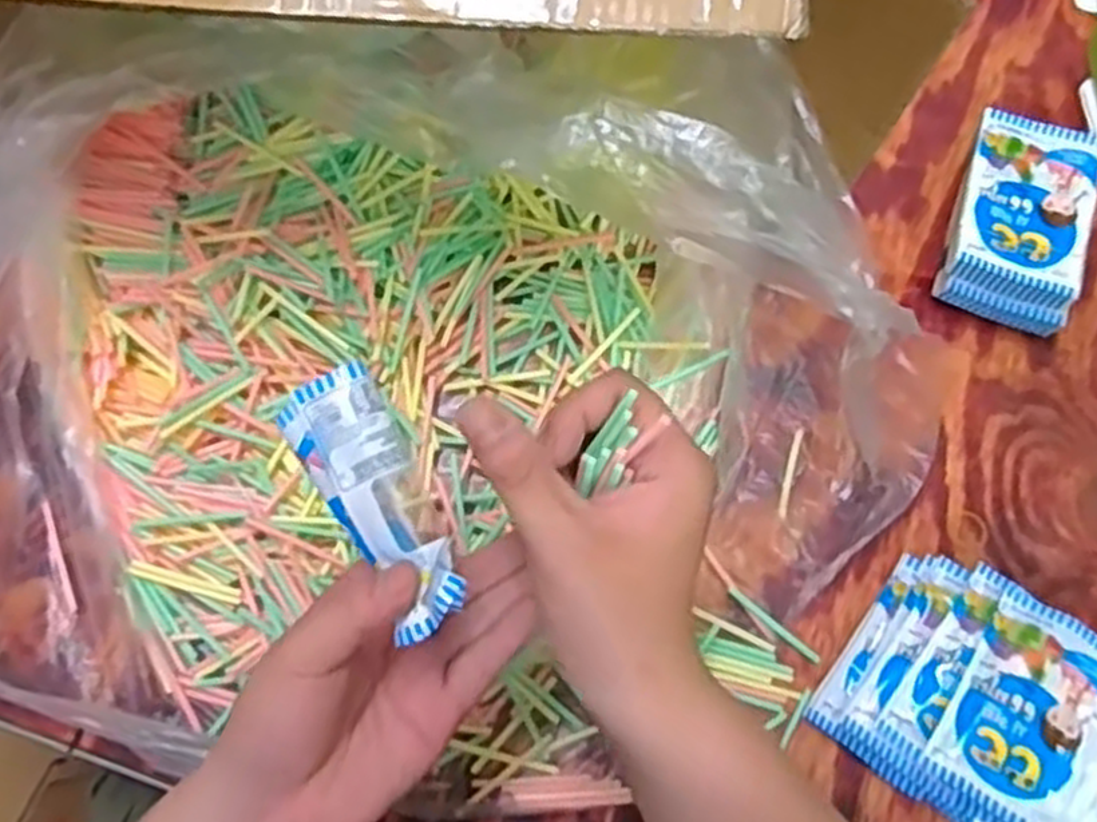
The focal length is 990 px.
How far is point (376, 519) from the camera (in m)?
0.355
